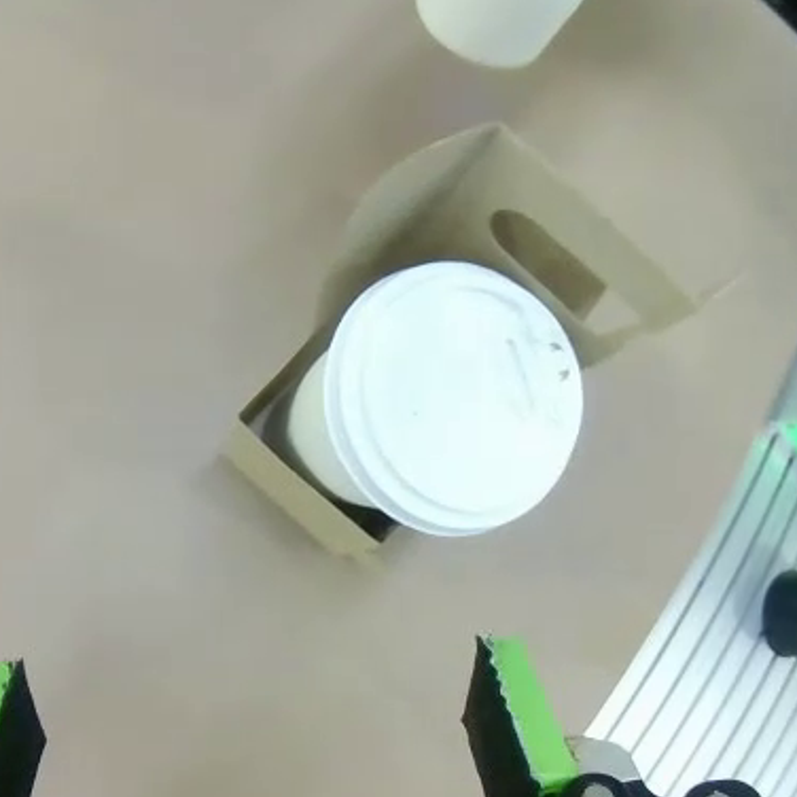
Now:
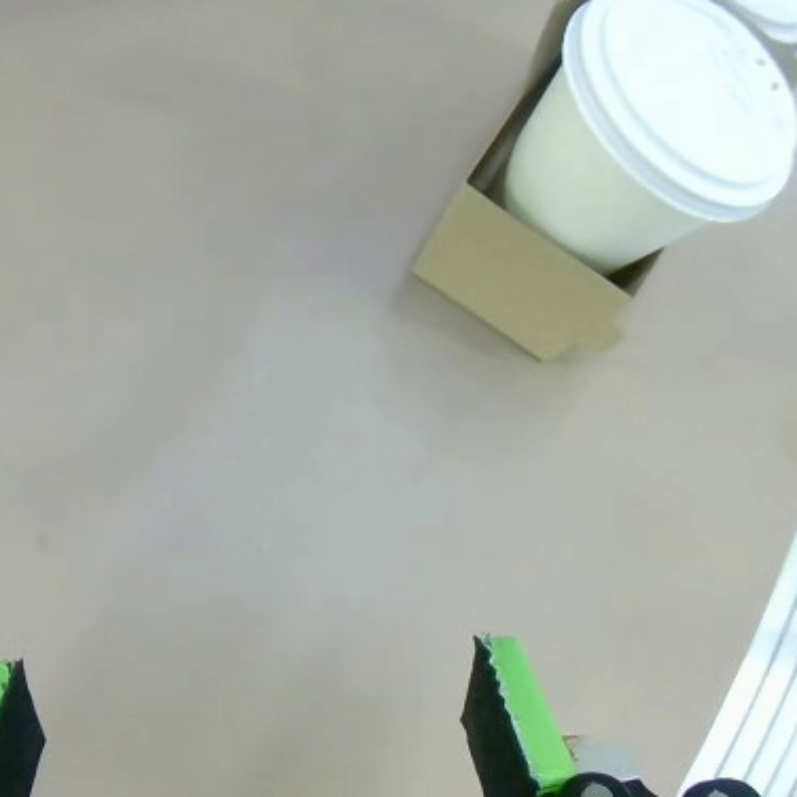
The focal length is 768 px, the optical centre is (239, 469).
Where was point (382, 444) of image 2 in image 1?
[172, 609]
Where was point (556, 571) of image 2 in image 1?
[319, 742]
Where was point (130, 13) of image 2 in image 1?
[24, 148]
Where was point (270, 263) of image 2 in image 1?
[100, 428]
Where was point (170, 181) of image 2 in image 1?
[26, 333]
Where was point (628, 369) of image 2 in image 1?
[431, 564]
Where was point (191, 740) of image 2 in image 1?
out of view
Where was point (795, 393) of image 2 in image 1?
[617, 597]
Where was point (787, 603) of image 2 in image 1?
hidden
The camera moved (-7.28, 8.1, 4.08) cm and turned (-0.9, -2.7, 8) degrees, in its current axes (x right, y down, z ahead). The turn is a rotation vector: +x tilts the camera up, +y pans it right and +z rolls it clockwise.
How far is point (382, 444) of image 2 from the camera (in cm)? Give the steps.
In image 1: (172, 609)
Lens distortion: small
Without the rotation = (172, 609) rotated by (0.9, 2.7, -8) degrees = (228, 602)
Shift in y = 602 - 444 = 158 px
Pixels from centre = 602 - 469 = 133 px
Depth = (focal length * move down - pixels from centre * move ahead) / shift = (768 * 8.1 - 133 * 4.08) / 158 = (6220.8 - 542.64) / 158 = 5678.16 / 158 = 35.9 cm
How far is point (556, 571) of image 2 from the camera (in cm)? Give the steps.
In image 1: (319, 742)
Lens distortion: too large to triangulate
Depth by eye ≈ 34.7 cm
